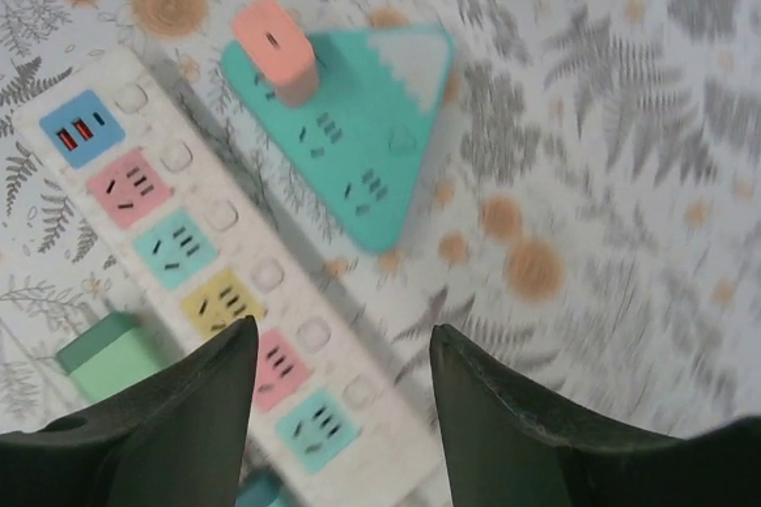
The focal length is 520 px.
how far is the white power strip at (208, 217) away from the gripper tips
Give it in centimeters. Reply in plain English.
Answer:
I'd put it at 16.1 cm.
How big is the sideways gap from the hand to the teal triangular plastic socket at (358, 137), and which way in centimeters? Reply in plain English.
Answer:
Probably 0.6 cm to the right.
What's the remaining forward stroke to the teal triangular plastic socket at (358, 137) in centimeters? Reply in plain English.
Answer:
It's 16.6 cm.
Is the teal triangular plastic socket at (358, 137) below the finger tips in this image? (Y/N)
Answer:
N.
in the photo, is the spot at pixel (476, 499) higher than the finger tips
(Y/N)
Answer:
N.
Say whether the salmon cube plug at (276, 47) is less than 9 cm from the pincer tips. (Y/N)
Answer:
N
